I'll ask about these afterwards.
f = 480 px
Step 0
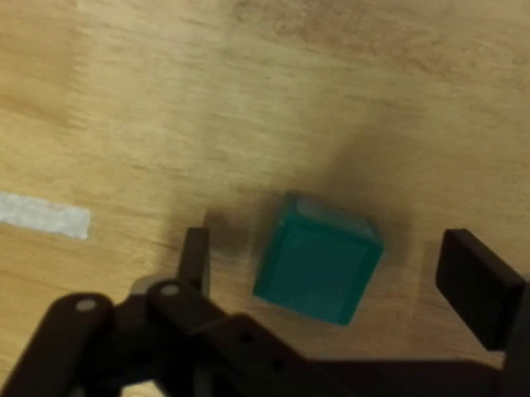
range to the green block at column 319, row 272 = 0.155 m
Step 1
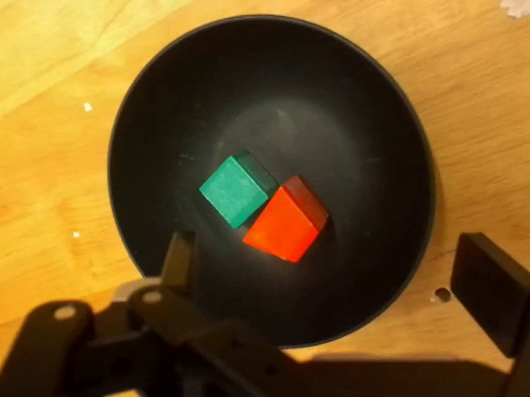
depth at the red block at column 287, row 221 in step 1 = 0.257 m
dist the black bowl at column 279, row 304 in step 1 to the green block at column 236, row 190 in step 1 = 0.072 m
